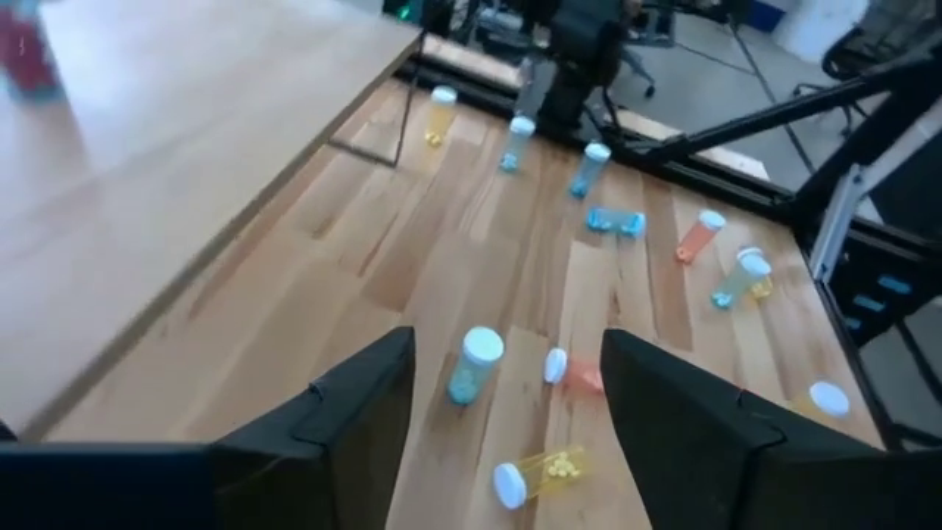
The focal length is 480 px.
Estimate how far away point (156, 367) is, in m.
0.305
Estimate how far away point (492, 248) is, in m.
0.470
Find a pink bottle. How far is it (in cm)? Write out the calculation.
Position in the image: (711, 221)
Edges: (677, 258), (717, 213)
Size in the image = √((717 - 677)² + (258 - 213)²) = 60 px
Physical size ≈ 6.5 cm
Distance from the camera = focal length · physical size / size in the image = 480 · 6.5 / 60 = 52.0 cm
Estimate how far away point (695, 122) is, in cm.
291.8
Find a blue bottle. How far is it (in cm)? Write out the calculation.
Position in the image: (596, 153)
Edges: (575, 196), (601, 144)
Size in the image = √((601 - 575)² + (196 - 144)²) = 58 px
Physical size ≈ 6.7 cm
Distance from the camera = focal length · physical size / size in the image = 480 · 6.7 / 58 = 55.4 cm
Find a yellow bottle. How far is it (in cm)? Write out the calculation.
Position in the image: (443, 94)
Edges: (436, 146), (446, 87)
Size in the image = √((446 - 436)² + (146 - 87)²) = 60 px
Physical size ≈ 7.0 cm
Distance from the camera = focal length · physical size / size in the image = 480 · 7.0 / 60 = 56.0 cm
